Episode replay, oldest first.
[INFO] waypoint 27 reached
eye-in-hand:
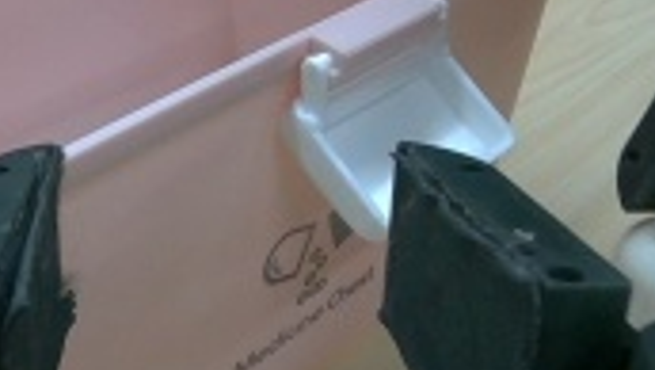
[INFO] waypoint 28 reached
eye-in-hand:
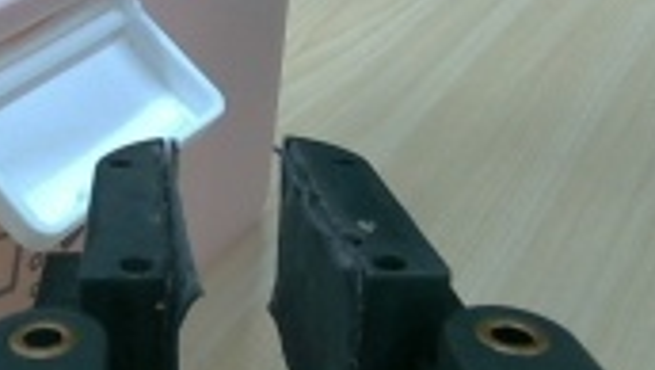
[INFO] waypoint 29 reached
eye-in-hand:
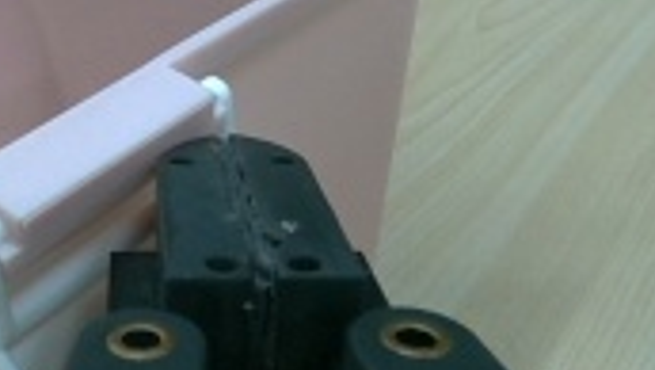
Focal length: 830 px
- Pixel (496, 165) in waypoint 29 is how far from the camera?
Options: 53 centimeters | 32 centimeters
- 32 centimeters
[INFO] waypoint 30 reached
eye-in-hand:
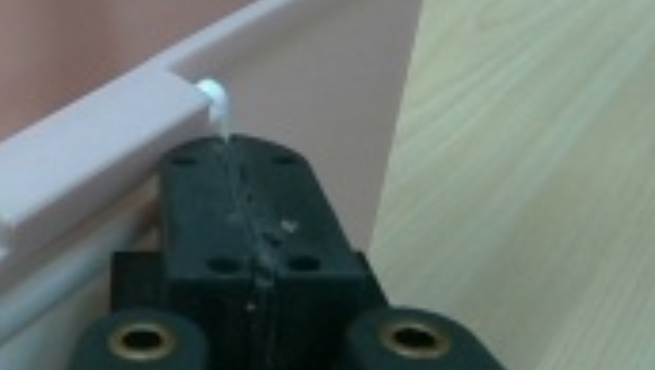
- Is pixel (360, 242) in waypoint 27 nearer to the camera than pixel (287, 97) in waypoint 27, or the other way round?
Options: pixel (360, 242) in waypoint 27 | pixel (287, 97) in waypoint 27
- pixel (287, 97) in waypoint 27
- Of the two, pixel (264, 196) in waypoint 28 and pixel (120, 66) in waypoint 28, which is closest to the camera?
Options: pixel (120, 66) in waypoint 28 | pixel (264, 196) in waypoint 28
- pixel (120, 66) in waypoint 28
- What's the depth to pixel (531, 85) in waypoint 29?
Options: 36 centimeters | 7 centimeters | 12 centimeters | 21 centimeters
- 36 centimeters
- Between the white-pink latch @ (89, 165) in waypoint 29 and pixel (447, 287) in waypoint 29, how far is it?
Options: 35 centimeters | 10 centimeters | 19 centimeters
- 19 centimeters
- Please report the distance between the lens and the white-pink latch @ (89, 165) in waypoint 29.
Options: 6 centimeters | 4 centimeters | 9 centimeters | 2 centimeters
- 9 centimeters
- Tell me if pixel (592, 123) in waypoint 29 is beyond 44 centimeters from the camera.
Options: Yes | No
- No
